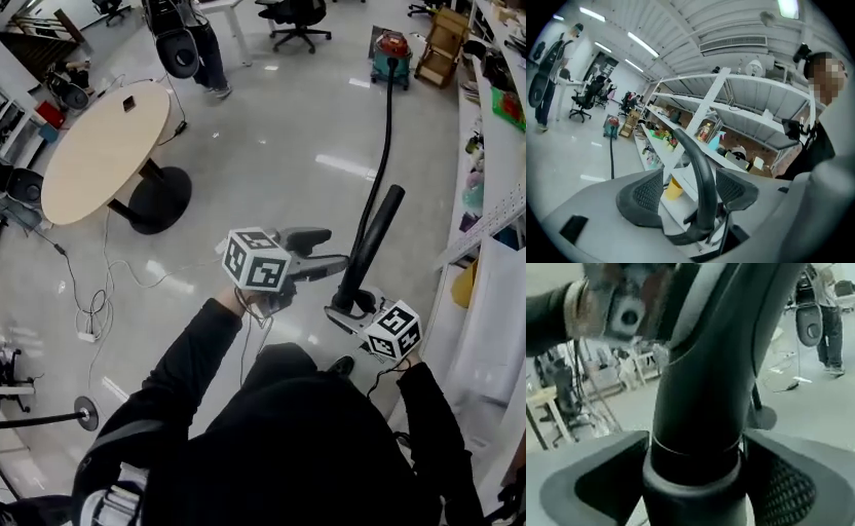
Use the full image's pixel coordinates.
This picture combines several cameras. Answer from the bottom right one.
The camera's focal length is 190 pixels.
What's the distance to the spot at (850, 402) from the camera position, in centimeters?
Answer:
138.9 cm
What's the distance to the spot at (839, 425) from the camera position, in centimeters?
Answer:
125.4 cm
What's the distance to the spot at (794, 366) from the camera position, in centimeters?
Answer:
246.3 cm
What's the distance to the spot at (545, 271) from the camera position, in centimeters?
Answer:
254.7 cm
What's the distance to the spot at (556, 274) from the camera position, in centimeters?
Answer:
283.5 cm
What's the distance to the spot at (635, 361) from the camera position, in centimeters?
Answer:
438.1 cm
